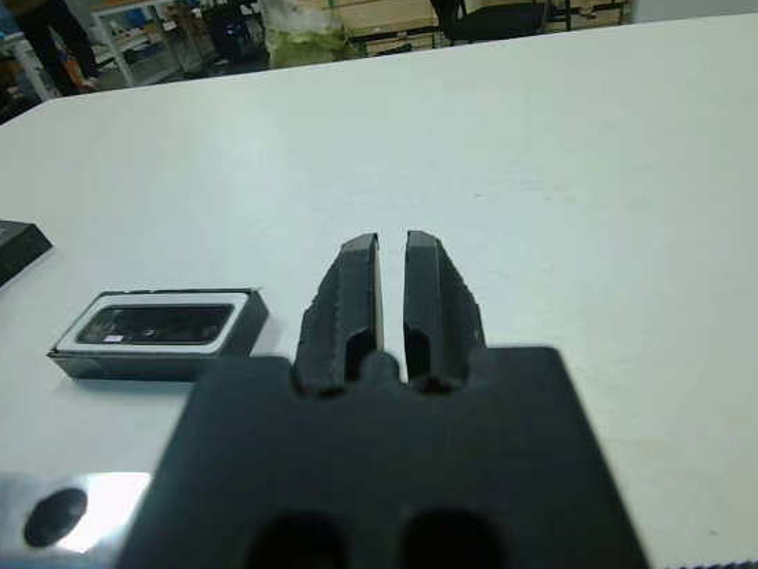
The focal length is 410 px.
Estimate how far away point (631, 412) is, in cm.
16.7
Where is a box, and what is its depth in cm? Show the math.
Pixel: (133, 334)
Opposite edges: (64, 334), (258, 334)
Apparent size = 258 − 64 = 194 px
True size ≈ 10.8 cm
Depth = focal length × true size ÷ apparent size = 410 × 10.8 ÷ 194 = 22.8 cm
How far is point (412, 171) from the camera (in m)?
0.347
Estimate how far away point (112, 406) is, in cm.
21.1
